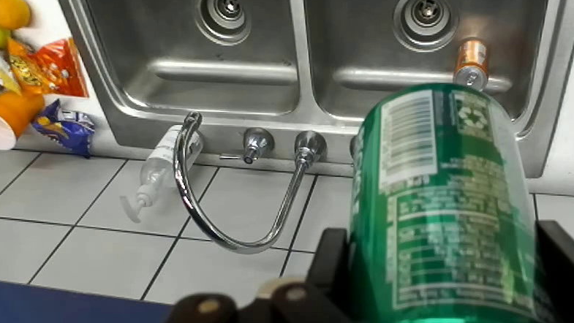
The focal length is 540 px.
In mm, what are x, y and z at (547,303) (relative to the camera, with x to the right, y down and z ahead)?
(64, 35, 124)

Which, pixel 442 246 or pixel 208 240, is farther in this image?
pixel 208 240

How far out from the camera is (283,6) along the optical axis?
0.973 metres

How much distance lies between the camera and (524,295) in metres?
0.118

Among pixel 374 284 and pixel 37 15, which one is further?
pixel 37 15

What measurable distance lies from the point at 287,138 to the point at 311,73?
126mm

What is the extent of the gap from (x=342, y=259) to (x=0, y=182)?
1.132 m

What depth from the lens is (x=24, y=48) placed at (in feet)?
3.391

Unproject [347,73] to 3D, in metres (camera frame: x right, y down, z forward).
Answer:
(0.114, -0.163, 1.006)

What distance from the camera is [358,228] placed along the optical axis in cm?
14.8

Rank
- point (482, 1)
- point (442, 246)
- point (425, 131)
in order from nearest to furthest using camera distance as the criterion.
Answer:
point (442, 246)
point (425, 131)
point (482, 1)

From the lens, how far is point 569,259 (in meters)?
0.136

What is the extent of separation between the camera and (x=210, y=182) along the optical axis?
104.4 cm

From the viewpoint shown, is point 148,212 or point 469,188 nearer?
point 469,188

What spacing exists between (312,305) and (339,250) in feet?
0.101

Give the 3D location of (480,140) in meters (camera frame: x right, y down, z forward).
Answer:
(0.056, -0.006, 0.152)

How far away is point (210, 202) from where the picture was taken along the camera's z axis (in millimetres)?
998

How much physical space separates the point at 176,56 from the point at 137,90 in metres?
0.103

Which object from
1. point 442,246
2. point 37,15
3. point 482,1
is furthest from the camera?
point 37,15

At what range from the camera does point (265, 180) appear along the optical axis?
102.9cm

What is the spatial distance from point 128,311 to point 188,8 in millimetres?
765

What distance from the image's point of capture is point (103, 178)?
3.561 ft

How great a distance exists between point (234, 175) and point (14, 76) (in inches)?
17.14
